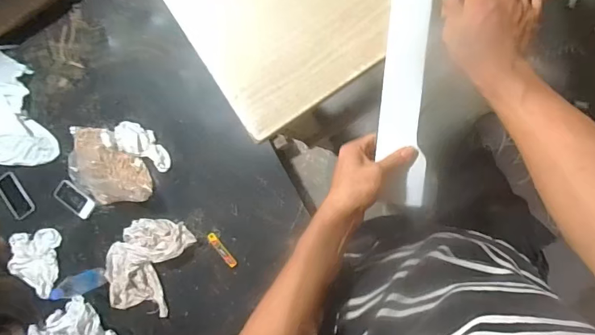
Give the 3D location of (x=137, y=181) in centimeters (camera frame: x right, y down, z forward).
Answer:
(-53.2, 4.9, 142.7)

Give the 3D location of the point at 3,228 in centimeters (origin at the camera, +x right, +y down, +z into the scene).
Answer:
(-101.4, 21.7, 151.0)

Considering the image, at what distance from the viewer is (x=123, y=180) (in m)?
1.425

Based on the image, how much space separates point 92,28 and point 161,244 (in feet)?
2.532

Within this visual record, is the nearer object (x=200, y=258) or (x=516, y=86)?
(x=516, y=86)

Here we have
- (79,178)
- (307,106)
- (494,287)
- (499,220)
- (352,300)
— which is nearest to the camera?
(494,287)

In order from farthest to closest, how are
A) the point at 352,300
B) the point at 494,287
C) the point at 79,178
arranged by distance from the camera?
the point at 79,178 > the point at 352,300 > the point at 494,287

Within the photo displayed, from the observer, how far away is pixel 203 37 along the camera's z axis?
0.560 meters

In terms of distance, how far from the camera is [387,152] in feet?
1.604

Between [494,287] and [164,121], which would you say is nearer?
[494,287]

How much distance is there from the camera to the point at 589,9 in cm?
122.2

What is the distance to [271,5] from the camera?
54.6 centimetres

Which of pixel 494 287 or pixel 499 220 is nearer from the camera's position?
pixel 494 287

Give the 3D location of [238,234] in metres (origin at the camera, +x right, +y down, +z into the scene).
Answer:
(-0.195, 0.227, 1.398)

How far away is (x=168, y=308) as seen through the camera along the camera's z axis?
142.9 cm

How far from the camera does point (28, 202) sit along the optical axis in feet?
4.973

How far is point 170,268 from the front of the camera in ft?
4.606

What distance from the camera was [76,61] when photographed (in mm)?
1490

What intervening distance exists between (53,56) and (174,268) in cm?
83.9

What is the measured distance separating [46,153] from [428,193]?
137.5 centimetres

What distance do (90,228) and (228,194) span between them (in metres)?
0.499

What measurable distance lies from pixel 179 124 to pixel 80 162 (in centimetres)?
34.1

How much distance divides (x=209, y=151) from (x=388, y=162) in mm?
1034
